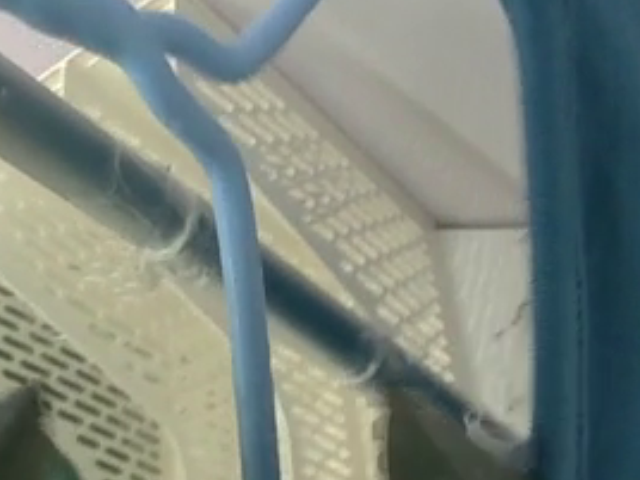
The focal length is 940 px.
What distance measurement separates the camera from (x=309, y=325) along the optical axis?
29.5 centimetres

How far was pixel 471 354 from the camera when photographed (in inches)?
23.77

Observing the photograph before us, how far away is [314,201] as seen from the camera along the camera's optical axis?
60.6 centimetres

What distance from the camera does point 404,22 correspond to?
18.44 inches

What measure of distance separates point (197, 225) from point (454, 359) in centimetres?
38.3

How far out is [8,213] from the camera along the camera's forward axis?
536mm

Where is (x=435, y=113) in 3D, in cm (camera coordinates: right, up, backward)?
(6.4, 7.1, -54.0)

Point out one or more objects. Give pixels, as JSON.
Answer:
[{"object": "light-blue hanger", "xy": [237, 278]}]

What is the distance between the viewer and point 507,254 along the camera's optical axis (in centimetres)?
62.6

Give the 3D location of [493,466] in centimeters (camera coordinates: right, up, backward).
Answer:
(2.0, -2.6, -10.9)

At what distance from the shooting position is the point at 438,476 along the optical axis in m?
0.110

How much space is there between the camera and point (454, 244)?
0.653 meters

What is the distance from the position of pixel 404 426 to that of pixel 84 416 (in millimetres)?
540

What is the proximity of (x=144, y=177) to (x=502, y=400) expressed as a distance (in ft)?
1.292
